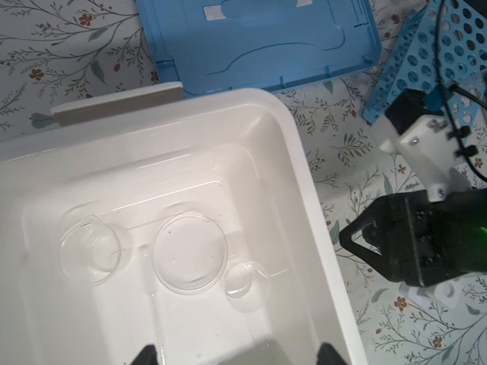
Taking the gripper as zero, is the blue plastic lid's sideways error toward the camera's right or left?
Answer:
right
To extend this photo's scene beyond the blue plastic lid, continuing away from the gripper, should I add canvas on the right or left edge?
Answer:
right
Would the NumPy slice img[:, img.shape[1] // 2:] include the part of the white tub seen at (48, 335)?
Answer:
no
